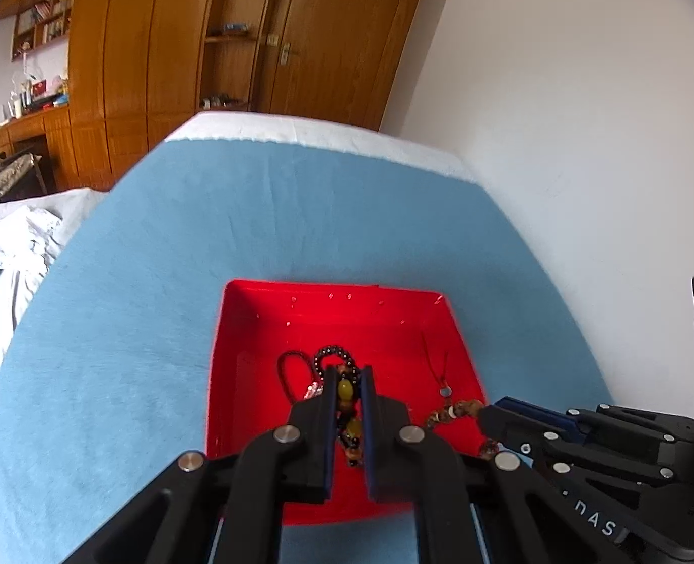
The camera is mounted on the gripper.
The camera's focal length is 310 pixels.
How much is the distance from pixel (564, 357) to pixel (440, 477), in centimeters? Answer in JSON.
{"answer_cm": 50.2}
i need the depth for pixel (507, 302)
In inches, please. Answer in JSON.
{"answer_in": 18.6}
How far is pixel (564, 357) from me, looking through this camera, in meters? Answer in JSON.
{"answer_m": 0.412}
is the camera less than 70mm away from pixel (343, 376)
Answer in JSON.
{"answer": false}
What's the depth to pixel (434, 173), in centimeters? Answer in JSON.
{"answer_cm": 81.1}
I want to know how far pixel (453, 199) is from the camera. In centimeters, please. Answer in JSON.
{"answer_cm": 70.6}
